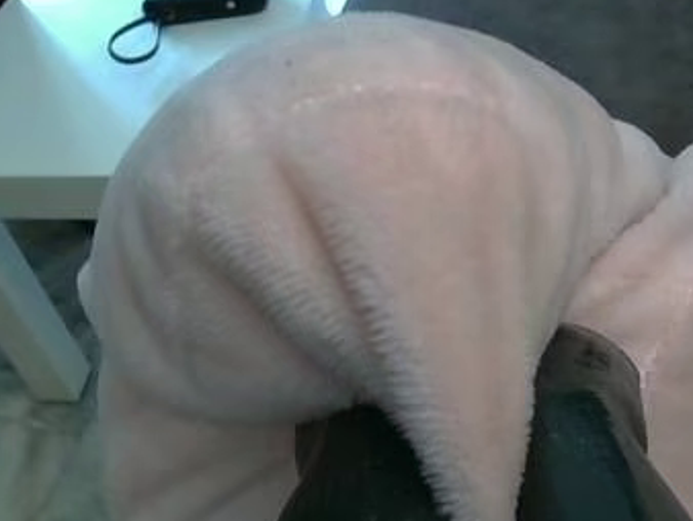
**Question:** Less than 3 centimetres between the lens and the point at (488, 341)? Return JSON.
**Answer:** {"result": false}

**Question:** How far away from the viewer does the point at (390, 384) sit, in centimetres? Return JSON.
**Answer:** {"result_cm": 6.2}

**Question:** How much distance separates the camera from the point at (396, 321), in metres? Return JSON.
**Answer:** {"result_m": 0.062}

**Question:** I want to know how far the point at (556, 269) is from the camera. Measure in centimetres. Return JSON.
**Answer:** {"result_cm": 7.6}

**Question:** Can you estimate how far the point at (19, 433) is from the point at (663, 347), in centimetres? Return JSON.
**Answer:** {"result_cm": 94.5}

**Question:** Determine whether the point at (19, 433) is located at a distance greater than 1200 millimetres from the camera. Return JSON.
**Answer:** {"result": false}

